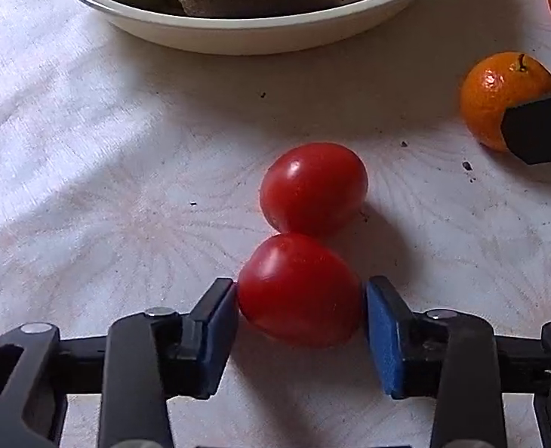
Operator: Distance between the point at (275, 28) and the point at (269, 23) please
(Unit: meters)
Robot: 0.003 meters
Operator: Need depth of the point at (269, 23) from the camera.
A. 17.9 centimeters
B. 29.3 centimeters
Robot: A.
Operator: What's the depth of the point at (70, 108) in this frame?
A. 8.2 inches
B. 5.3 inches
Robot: A.
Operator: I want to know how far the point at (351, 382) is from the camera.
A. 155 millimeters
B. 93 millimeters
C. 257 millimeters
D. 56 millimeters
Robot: A.
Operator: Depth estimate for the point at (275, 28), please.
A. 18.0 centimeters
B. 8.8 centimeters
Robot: A.
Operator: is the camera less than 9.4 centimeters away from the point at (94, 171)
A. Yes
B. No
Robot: B.
